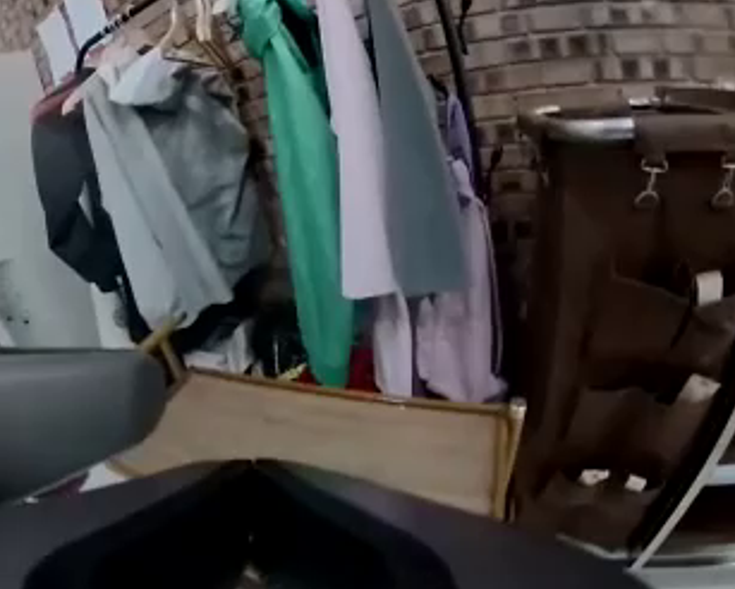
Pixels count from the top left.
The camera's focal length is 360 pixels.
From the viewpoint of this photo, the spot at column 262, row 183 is one hundred six centimetres away.
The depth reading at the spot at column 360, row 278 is fifty-seven centimetres.
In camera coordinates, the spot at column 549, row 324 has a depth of fifty-eight centimetres.
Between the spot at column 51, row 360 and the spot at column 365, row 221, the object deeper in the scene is the spot at column 365, row 221.
